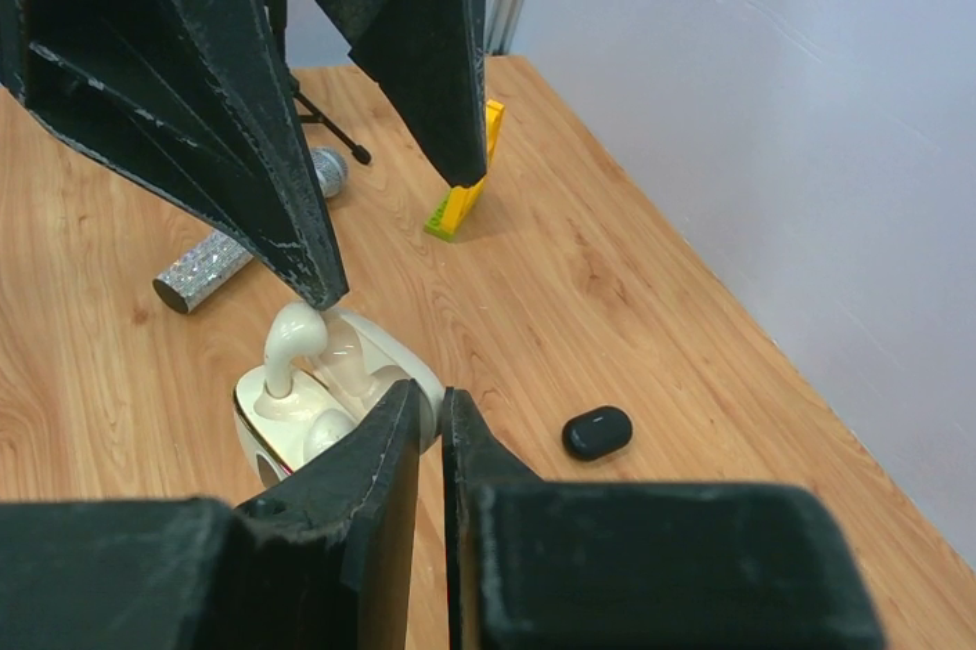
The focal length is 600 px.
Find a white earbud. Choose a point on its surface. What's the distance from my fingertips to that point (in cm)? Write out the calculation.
Where the fingertips would meet: at (431, 400), depth ≈ 14.9 cm
White earbud: at (295, 339), depth ≈ 14.4 cm
Forward = object depth - fingertip depth = 14.4 - 14.9 = -0.5 cm
Right of the fingertips ≈ -3.3 cm
Down from the fingertips ≈ -1.5 cm
Total distance = √(forward² + right² + down²) = √((-0.5)² + (-3.3)² + (-1.5)²) = 3.7 cm
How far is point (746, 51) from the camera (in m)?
0.590
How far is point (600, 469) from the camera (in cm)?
50.1
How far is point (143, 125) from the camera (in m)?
0.138
